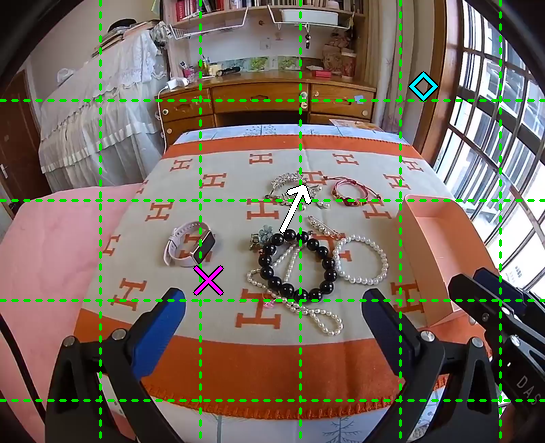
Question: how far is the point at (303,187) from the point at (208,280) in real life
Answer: About 0.205 m.

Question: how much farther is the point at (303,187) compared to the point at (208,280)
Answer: About 0.100 m.

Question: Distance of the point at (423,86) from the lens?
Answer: About 0.561 m.

